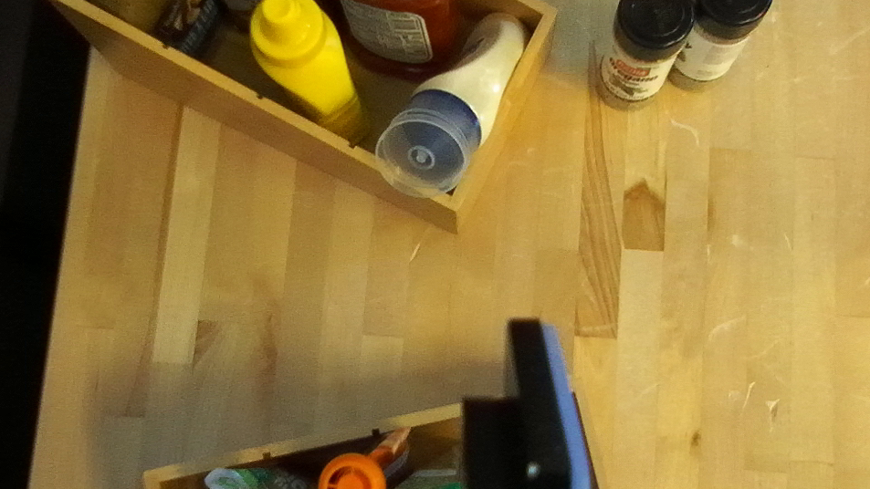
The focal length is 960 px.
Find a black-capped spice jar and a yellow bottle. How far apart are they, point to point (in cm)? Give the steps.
Black-capped spice jar: at (652, 21), depth ≈ 55.5 cm
Yellow bottle: at (298, 51), depth ≈ 52.2 cm
Offset in the image plane ≈ 20.1 cm
Depth offset = 55.5 − 52.2 = 3.3 cm
Total distance = √(offset in the image plane² + depth offset²) = √(20.1² + 3.3²) = 20.4 cm
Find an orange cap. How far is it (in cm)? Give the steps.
Location: (353, 483)
Edge pixels: (318, 488), (386, 488)
Apparent size = 386 − 318 = 68 px
True size ≈ 3.3 cm
Depth = focal length × true size / apparent size = 960 × 3.3 / 68 = 46.6 cm
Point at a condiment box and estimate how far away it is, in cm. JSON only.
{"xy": [220, 86], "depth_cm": 57.1}
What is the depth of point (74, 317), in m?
0.654
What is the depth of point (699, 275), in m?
0.636
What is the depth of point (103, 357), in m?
0.649
